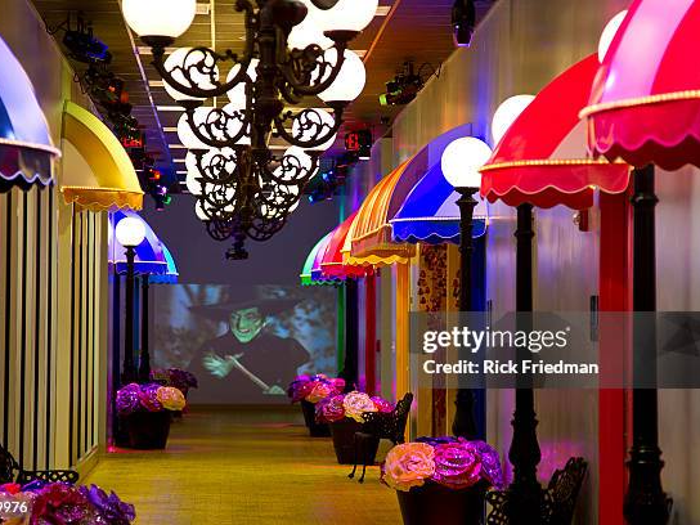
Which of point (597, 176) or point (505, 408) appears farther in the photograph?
point (505, 408)

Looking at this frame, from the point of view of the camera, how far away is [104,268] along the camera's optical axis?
1747 cm

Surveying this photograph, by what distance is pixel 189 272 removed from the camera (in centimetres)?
2889

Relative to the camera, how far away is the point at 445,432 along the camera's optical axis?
1424 cm

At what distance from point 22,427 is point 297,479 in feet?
16.2

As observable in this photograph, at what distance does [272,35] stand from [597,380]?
3.19 metres

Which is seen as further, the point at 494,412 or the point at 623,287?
the point at 494,412

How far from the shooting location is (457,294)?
45.3 feet

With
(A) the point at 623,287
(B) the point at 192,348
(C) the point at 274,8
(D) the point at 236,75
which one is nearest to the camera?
(C) the point at 274,8

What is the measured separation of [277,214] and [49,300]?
2168 mm

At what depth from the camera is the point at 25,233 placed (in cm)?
1051

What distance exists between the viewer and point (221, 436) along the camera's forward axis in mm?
21140

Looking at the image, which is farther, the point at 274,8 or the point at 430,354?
the point at 430,354

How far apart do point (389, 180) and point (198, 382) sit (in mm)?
16256

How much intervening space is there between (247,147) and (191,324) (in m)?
19.1

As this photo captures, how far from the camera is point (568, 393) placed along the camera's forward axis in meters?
8.87

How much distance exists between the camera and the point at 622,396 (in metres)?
7.76

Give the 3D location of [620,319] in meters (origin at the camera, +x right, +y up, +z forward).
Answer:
(1.44, -0.30, 7.67)

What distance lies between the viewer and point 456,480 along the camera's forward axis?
30.0 feet

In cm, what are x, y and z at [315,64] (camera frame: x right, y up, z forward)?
(-15, 89, 647)

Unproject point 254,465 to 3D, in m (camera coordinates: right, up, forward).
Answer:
(-1.11, -2.34, 16.63)

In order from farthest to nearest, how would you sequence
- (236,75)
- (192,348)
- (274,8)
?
(192,348) → (236,75) → (274,8)

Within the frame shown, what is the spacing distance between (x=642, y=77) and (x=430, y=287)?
11119 mm
